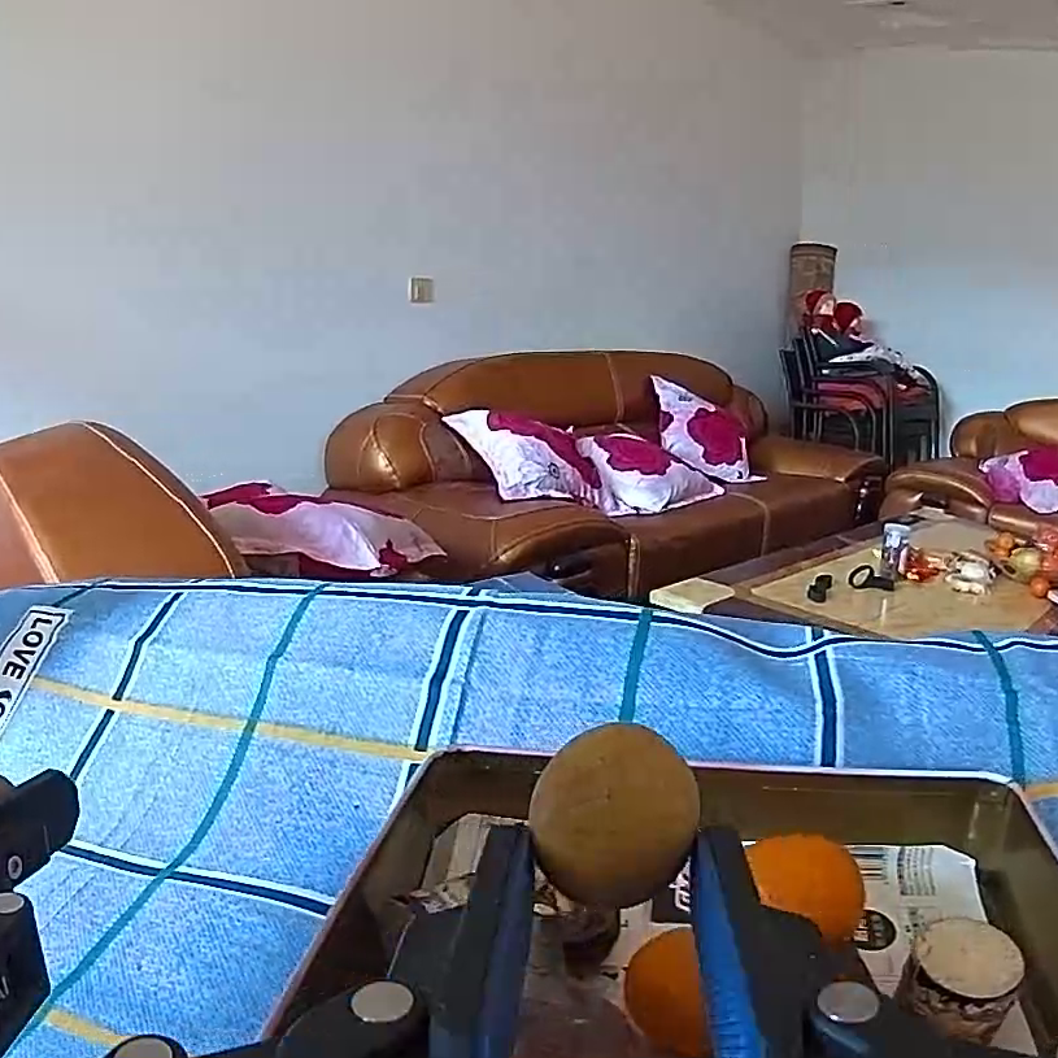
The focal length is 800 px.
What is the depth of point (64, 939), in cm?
21.7
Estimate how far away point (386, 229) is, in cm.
239.4
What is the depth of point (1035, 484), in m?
2.90
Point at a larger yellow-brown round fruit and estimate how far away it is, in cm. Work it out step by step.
Position in the image: (612, 805)
Edges: (550, 879), (677, 753)
Size in pixels = sqrt((677 - 550)^2 + (879 - 753)^2) = 179 px
True size: about 2.7 cm
Depth = focal length * true size / size in pixels = 800 * 2.7 / 179 = 12.1 cm
